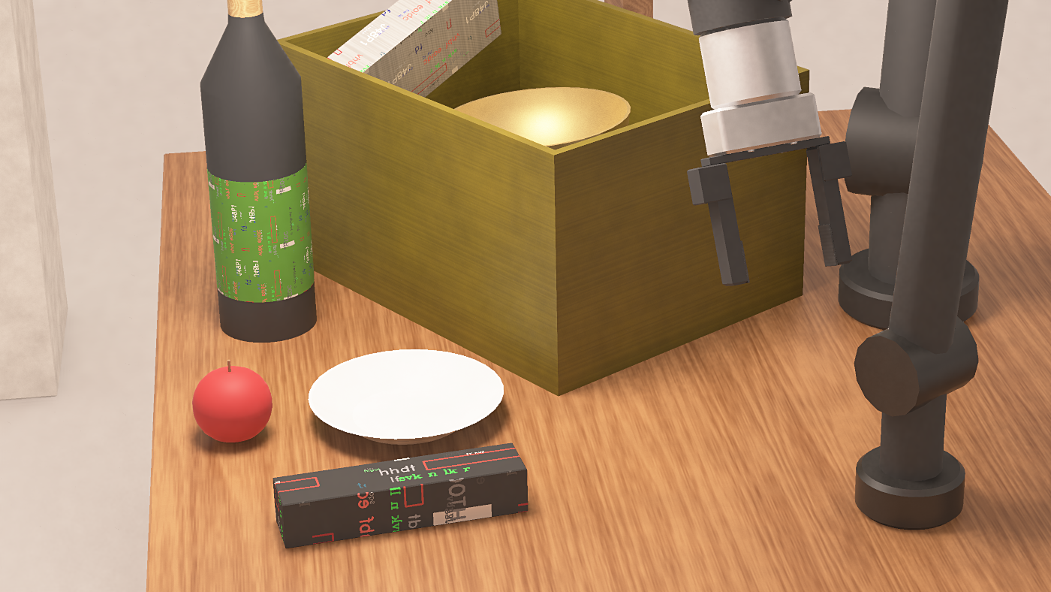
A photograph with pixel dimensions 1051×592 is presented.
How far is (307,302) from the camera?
6.937 ft

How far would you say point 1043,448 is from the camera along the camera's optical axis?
1897mm

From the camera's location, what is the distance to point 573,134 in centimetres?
222.7

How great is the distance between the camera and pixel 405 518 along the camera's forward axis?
5.890 feet

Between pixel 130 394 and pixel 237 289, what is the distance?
1668 millimetres

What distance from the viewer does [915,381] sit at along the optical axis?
1.725 m

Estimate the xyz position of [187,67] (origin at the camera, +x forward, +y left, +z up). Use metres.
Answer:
(5.123, 0.738, 0.497)

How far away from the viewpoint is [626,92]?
7.447 feet

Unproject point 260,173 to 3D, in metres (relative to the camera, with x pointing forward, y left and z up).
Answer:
(2.038, 0.230, 0.107)

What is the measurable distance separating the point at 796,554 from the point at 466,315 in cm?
44.0

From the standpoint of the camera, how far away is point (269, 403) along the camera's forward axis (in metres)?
1.923

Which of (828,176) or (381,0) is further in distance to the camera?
(381,0)

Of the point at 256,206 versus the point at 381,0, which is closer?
the point at 256,206

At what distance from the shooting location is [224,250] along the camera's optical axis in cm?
208.0

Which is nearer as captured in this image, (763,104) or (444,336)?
(763,104)

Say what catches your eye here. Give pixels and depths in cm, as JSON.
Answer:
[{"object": "box", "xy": [421, 41], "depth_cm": 216.5}]

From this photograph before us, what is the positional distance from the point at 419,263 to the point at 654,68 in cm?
31.2

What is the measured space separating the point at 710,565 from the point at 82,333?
7.690 ft
